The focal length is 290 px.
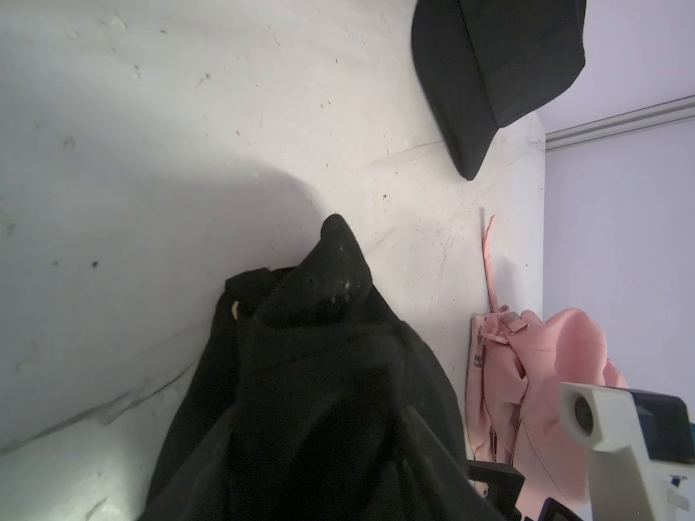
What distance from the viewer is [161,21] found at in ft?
0.35

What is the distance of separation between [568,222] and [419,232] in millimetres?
620

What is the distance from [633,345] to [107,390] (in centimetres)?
81.4

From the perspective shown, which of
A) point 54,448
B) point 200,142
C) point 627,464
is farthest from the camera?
point 627,464

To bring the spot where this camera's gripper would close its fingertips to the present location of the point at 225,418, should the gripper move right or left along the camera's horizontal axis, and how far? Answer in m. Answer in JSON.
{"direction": "left", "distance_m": 0.029}

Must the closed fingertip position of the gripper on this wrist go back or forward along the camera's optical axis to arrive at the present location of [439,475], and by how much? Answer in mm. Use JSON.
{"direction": "back", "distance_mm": 27}

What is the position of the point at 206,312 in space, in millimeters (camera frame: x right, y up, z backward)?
(-60, -21, -120)

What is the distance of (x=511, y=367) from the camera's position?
0.33 meters

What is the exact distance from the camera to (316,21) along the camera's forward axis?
16.9 cm

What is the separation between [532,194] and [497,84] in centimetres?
34.8

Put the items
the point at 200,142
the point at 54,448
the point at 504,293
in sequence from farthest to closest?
the point at 504,293, the point at 200,142, the point at 54,448

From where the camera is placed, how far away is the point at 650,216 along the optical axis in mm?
614

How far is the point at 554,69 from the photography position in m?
0.30

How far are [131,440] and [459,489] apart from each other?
0.355 feet

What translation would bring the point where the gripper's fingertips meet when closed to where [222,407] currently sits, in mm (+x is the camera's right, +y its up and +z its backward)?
(-40, -3, -12)

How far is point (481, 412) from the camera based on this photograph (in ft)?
1.11

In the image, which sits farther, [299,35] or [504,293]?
[504,293]

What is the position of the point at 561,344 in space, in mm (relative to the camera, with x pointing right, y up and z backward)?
(235, -87, -345)

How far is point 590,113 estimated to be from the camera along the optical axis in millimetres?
639

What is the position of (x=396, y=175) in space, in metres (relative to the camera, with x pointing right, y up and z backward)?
(0.037, 0.063, -0.232)

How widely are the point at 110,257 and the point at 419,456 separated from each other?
4.43 inches

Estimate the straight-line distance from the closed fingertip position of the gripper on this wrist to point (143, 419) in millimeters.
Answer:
68

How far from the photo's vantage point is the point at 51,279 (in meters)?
0.08

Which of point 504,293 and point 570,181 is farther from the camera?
point 570,181

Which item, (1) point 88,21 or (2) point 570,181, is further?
(2) point 570,181

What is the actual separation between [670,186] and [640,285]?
18.2 centimetres

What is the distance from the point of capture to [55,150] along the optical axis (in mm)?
85
